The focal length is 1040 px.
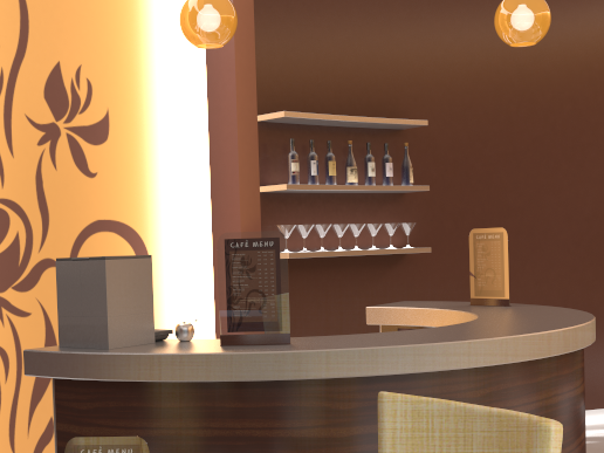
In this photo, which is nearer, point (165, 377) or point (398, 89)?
point (165, 377)

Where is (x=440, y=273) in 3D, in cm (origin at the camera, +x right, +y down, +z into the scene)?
(100, 34, 751)

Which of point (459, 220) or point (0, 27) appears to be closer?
point (0, 27)

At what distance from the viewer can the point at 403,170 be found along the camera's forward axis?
719 centimetres

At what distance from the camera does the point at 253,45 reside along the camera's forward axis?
6584 mm

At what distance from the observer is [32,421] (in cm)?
604

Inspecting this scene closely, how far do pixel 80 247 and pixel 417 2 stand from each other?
9.76 ft

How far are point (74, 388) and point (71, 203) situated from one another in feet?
8.95

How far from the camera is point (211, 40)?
5.34 m

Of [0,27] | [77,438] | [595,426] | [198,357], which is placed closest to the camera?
[77,438]

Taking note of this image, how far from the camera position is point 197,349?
12.1ft

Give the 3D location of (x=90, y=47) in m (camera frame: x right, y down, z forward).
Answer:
(-1.32, -1.11, 6.51)

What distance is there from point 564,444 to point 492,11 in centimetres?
439

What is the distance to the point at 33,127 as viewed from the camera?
20.1ft

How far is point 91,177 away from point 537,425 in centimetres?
448

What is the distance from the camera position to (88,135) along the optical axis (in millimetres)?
6465

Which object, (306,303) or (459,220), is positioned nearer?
(306,303)

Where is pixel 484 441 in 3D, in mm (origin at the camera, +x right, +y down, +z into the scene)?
(512, 607, 2912)

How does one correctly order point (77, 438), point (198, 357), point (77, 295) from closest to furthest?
point (77, 438), point (198, 357), point (77, 295)

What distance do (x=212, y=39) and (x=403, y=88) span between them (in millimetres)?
2354

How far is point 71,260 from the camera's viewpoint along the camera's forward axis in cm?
388

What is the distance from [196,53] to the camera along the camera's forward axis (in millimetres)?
7244

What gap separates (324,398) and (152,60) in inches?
153
